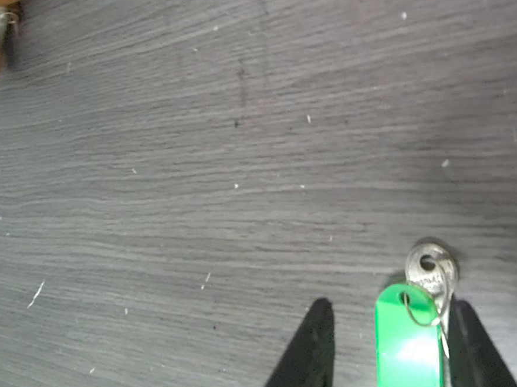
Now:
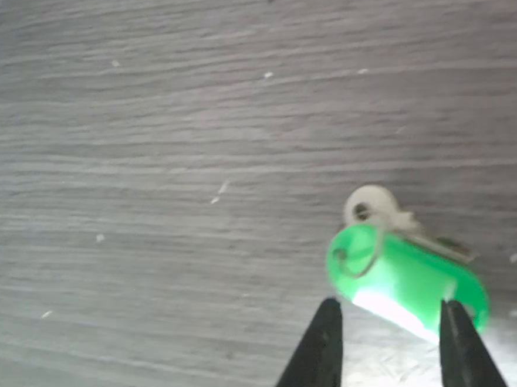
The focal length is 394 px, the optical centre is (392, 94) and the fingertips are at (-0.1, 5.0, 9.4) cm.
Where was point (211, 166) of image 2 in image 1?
[199, 259]
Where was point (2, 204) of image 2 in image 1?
[63, 278]
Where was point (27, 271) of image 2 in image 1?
[79, 333]
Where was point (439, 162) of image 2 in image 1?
[362, 268]
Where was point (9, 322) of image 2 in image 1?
[68, 374]
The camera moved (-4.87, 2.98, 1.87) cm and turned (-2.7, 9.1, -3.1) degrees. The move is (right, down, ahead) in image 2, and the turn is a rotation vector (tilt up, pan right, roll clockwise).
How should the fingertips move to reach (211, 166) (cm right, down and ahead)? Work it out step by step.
In image 1: (199, 259)
Lens distortion: small
Corrected for the turn = (199, 259) rotated by (2.7, -9.1, 3.1) degrees = (110, 239)
Parallax in x = 110 - 211 = -101 px
Pixels from centre = 110 - 392 = -282 px
Depth = (focal length * move right - pixels from centre * move ahead) / parallax = (394 * (-4.87) - (-282) * 1.87) / (-101) = (-1918.78 - (-527.34)) / (-101) = -1391.44 / (-101) = 13.8 cm
Right of the camera = (x - centre x) * depth / focal length = (211 - 392) * 13.8 / 394 = -6.3 cm
Down from the camera = (y - centre y) * depth / focal length = (166 - 94) * 13.8 / 394 = 2.5 cm
Offset = (right, down, depth) - fingertips = (-6.3, 2.5, 13.8) - (-0.1, 5.0, 9.4) = (-6.2, -2.5, 4.4) cm
Between the fingers? no
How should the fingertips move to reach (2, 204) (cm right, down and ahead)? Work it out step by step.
In image 1: (63, 278)
Lens distortion: small
Corrected for the turn = (63, 278) rotated by (2.7, -9.1, 3.1) degrees = (-62, 262)
Parallax in x = -62 - 2 = -64 px
Pixels from centre = -62 - 392 = -454 px
Depth = (focal length * move right - pixels from centre * move ahead) / parallax = (394 * (-4.87) - (-454) * 1.87) / (-64) = (-1918.78 - (-848.98)) / (-64) = -1069.8 / (-64) = 16.7 cm
Right of the camera: about -16.5 cm
Down from the camera: about 4.4 cm
Offset = (right, down, depth) - fingertips = (-16.5, 4.4, 16.7) - (-0.1, 5.0, 9.4) = (-16.4, -0.6, 7.3) cm
Between the fingers? no
